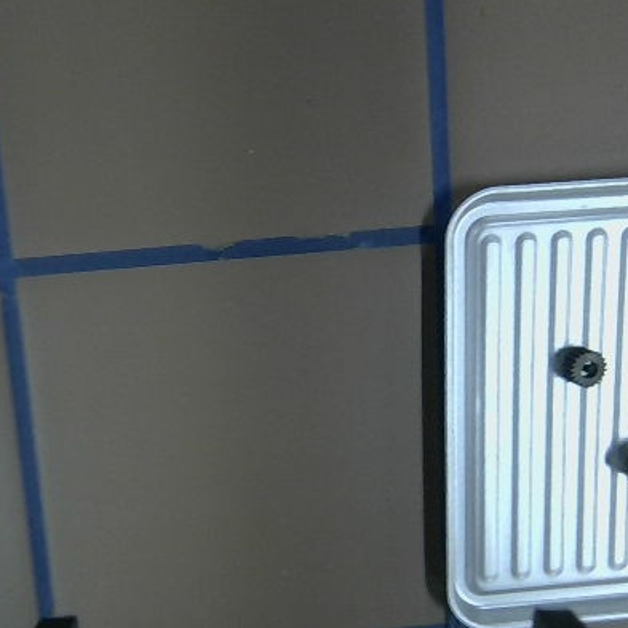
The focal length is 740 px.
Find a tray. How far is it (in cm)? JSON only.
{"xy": [624, 272], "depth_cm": 41.9}
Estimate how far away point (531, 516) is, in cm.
44.5
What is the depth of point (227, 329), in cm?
41.6
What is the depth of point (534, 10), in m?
0.394
